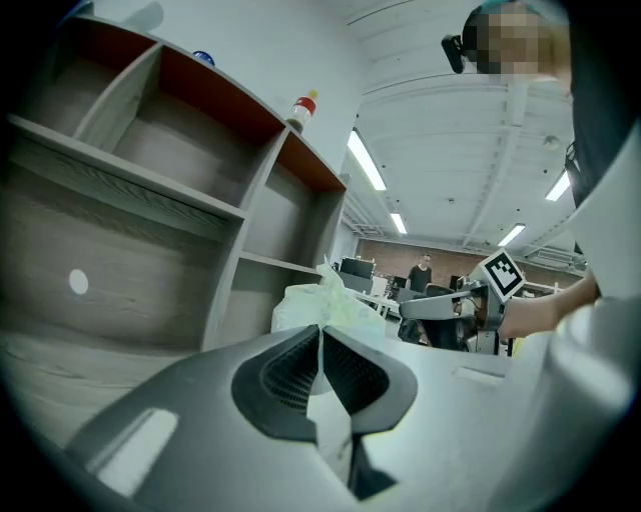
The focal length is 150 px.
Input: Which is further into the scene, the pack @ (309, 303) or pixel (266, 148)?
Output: Pixel (266, 148)
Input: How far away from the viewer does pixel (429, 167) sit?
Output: About 189.1 centimeters
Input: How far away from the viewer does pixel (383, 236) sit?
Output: About 498.4 centimeters
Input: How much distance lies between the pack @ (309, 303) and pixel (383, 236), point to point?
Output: About 537.4 centimeters
